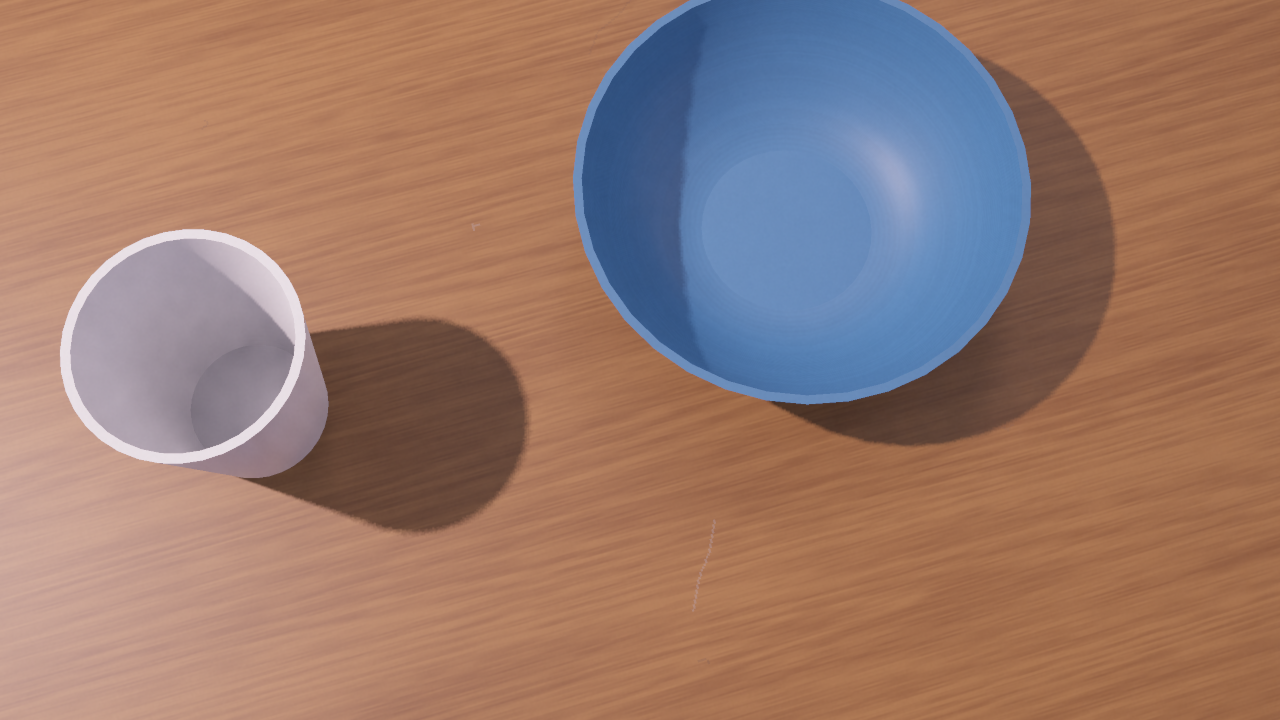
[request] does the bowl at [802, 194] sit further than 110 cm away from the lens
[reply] No.
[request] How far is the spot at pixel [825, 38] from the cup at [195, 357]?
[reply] 25.5 cm.
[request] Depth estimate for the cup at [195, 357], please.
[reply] 48.2 cm.
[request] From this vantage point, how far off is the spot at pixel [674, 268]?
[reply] 50.0 cm.
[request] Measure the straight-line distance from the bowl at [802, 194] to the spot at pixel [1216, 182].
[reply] 15.9 cm.
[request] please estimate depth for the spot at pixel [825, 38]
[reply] 50.1 cm.
